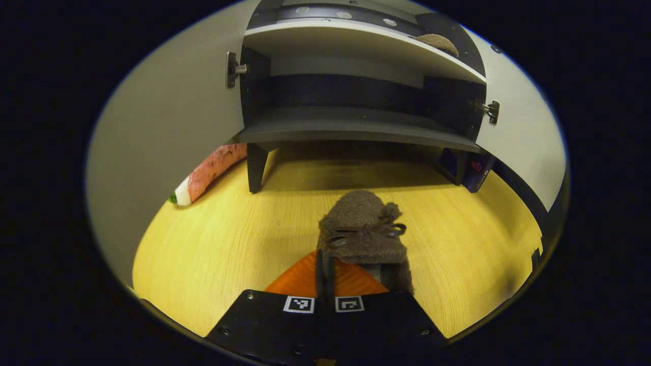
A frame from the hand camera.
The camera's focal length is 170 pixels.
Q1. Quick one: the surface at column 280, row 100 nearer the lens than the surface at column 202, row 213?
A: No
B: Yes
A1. A

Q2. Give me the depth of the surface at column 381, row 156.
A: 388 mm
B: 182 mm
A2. A

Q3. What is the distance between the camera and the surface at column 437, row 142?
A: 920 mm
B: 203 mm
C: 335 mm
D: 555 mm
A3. B

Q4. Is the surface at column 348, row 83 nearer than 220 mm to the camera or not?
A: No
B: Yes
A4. A

